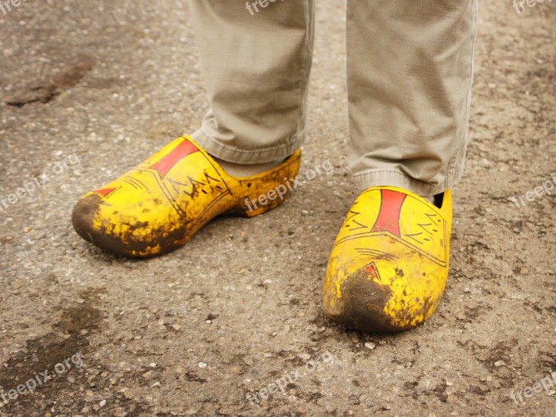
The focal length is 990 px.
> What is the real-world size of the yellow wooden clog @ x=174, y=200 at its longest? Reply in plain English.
Based on the photo, the length of the yellow wooden clog @ x=174, y=200 is estimated at 0.29 meters.
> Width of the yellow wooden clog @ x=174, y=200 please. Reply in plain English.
The breadth of the yellow wooden clog @ x=174, y=200 is about 0.12 meters.
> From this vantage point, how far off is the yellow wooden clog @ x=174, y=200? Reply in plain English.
The camera sees the yellow wooden clog @ x=174, y=200 at a depth of 1.20 meters.
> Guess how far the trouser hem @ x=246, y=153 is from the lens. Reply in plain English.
The trouser hem @ x=246, y=153 appears at a camera distance of 1.23 meters.
